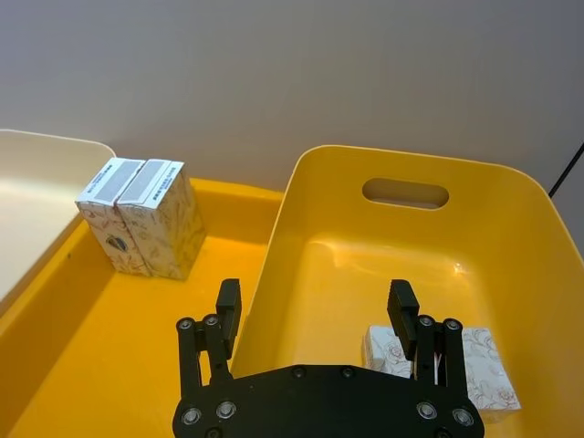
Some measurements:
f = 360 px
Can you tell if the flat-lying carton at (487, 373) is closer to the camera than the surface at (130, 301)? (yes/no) yes
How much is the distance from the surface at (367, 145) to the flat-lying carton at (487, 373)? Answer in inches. approximately 8 in
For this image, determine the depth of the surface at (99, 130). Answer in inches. approximately 15 in
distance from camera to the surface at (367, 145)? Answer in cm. approximately 32 cm
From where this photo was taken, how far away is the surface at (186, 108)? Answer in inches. approximately 13 in
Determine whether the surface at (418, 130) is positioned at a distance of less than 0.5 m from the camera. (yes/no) yes
